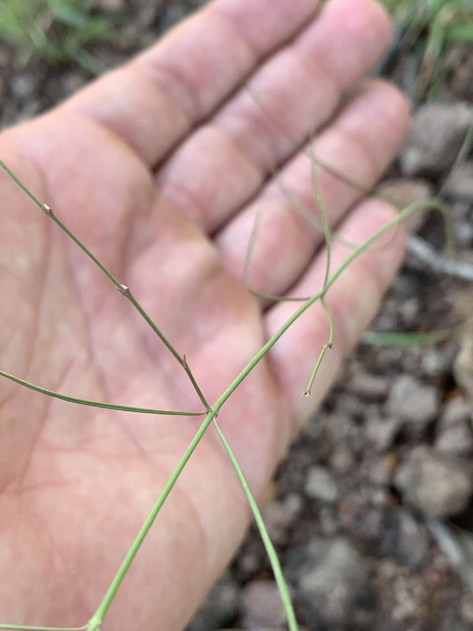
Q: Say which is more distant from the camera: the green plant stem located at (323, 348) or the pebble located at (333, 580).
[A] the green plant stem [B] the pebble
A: [B]
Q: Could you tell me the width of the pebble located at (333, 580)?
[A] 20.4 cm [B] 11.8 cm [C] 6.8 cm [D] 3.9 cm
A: [D]
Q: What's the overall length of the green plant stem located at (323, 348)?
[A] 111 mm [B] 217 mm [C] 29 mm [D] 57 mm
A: [C]
